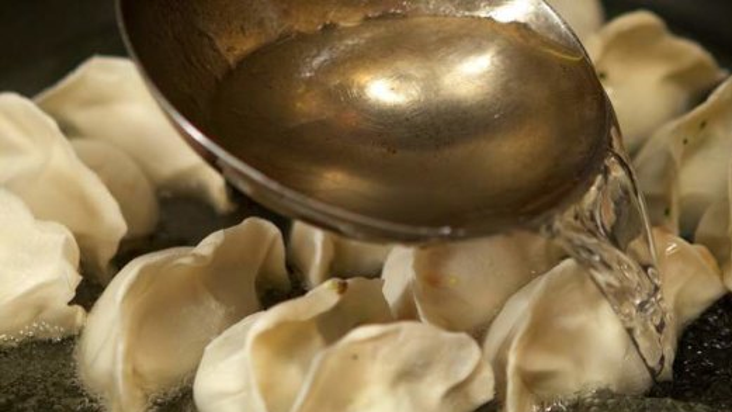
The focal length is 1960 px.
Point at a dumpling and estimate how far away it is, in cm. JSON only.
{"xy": [585, 333], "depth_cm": 51.6}
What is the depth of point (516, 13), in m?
0.54
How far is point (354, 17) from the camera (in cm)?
53.8
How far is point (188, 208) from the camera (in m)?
0.60
